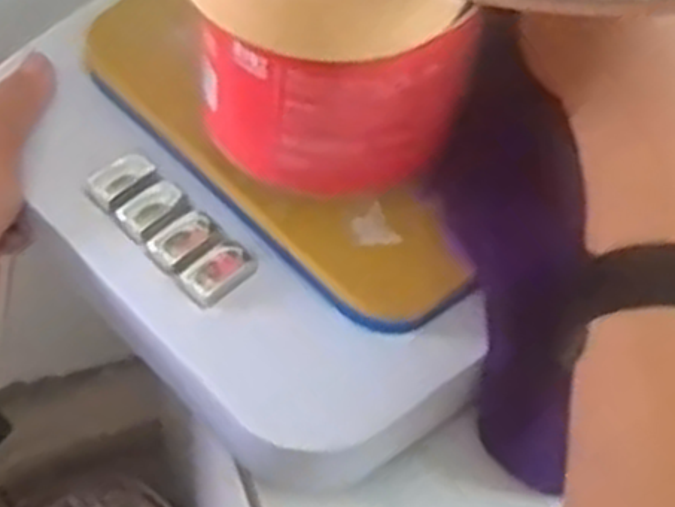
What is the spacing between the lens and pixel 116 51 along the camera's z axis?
521mm

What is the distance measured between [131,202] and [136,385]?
0.51 metres

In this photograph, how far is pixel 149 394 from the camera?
96.6 cm

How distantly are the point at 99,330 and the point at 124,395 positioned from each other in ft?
0.20

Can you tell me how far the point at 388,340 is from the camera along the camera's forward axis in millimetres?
452

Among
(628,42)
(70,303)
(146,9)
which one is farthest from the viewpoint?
(70,303)

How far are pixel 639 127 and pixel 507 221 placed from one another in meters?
0.09

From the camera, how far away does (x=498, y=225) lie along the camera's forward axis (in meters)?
0.46

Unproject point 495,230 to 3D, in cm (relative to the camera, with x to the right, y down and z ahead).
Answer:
(6.3, -0.9, 46.2)

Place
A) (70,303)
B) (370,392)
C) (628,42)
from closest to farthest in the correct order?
(628,42) < (370,392) < (70,303)

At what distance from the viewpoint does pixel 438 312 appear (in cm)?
45.4

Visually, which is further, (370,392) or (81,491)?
(81,491)

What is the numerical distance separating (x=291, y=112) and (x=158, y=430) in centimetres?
60.6

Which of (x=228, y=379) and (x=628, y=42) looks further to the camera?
(x=228, y=379)

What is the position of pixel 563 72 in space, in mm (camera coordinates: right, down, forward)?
(78, -62, 398)

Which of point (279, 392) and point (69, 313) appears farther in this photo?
point (69, 313)

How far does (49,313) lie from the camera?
913mm

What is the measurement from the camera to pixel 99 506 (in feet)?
3.03

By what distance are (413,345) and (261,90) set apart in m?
0.12

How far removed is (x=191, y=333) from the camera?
0.45m

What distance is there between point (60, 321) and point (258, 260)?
0.50m

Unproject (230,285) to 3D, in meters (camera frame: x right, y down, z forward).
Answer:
(-0.043, 0.013, 0.460)

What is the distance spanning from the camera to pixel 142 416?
962 mm
